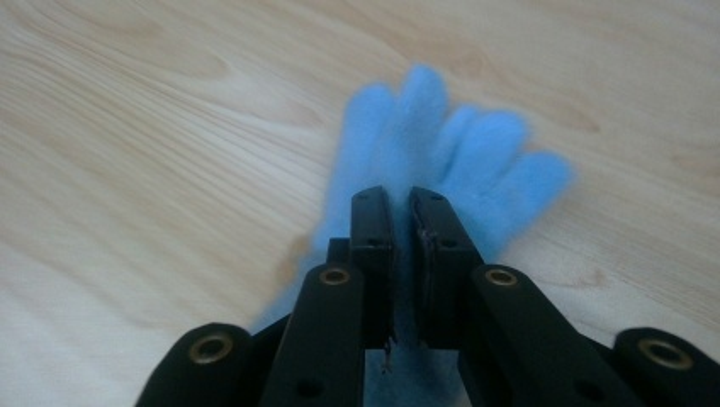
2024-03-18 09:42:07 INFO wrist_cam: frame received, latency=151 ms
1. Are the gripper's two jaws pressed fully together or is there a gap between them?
There is a narrow gap between the jaws.
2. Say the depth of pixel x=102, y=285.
12.4 centimetres
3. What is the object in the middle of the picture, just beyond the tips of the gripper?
A blue glove
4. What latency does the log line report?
151 ms
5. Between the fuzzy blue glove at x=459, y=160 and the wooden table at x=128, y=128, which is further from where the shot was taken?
the wooden table
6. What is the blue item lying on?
It is lying on a light surface with a wood grain pattern.
